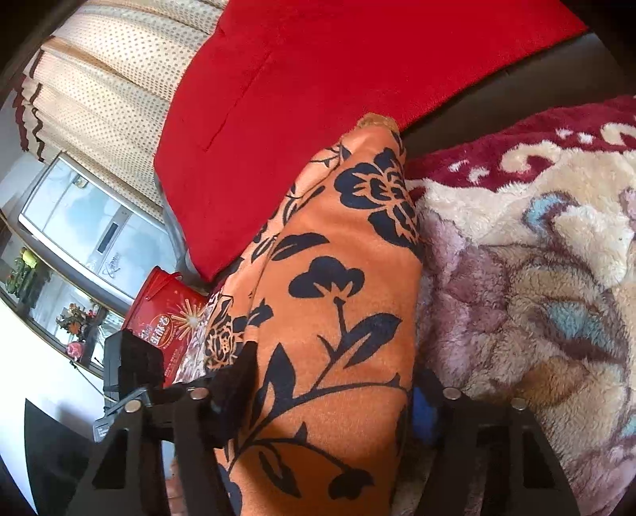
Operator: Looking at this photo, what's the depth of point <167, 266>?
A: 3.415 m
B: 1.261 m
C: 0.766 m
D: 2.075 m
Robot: B: 1.261 m
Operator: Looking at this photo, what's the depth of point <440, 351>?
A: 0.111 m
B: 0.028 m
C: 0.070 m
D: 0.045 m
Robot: A: 0.111 m
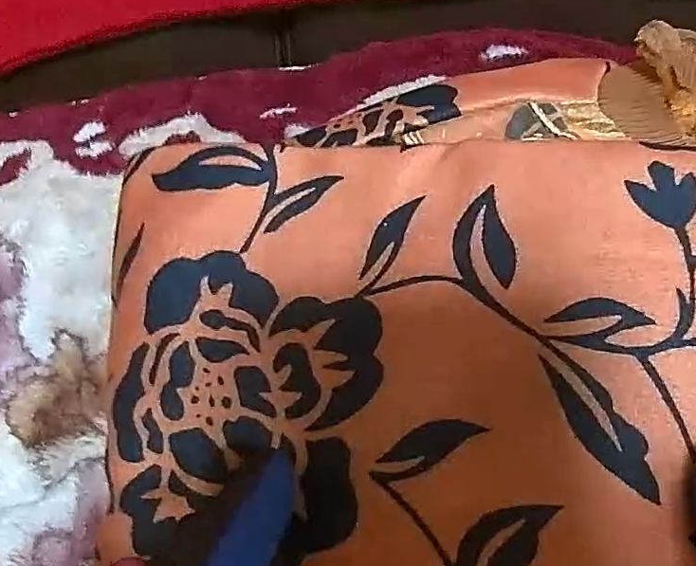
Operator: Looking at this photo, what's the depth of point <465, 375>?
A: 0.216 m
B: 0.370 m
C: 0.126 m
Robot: C: 0.126 m
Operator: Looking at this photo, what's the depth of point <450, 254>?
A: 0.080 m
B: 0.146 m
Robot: B: 0.146 m
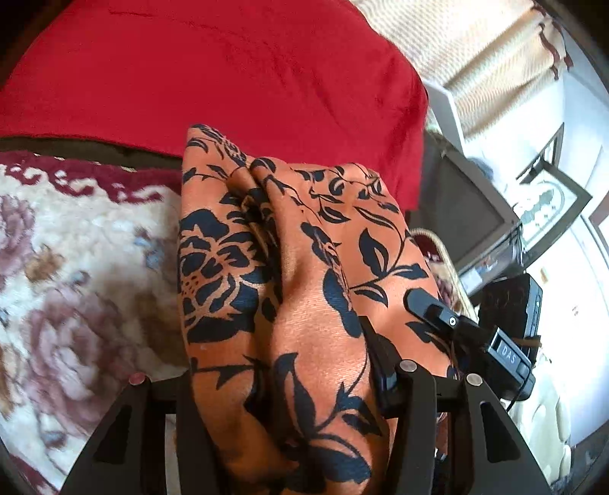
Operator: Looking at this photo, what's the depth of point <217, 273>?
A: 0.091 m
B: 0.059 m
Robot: A: 0.091 m
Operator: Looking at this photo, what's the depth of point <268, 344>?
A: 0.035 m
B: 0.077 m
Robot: B: 0.077 m
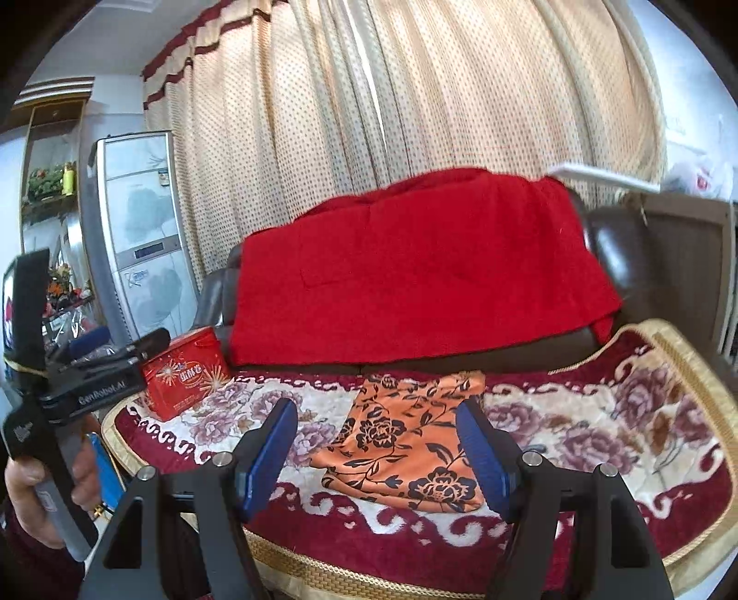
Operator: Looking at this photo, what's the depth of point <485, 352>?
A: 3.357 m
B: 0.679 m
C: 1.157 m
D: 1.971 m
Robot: B: 0.679 m
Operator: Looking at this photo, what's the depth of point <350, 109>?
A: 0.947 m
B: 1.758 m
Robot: A: 0.947 m
